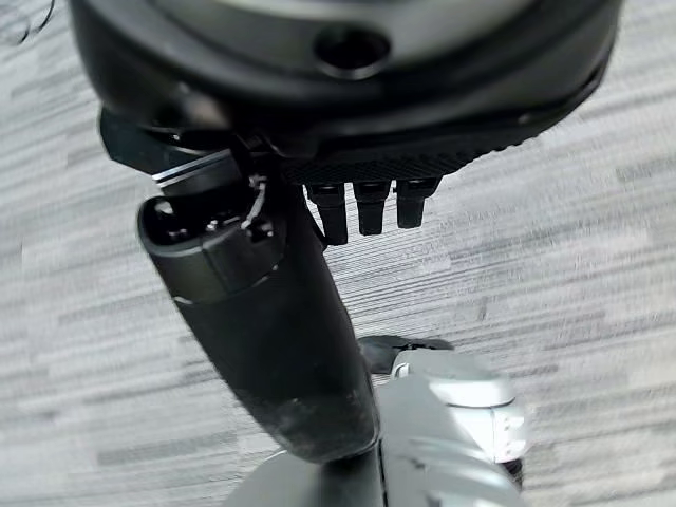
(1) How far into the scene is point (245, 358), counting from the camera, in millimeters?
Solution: 83
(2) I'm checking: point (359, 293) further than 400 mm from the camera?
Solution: Yep
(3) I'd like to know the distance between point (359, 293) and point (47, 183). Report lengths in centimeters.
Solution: 78.8
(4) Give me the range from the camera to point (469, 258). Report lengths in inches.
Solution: 22.6
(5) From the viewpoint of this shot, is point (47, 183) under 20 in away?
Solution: Nope
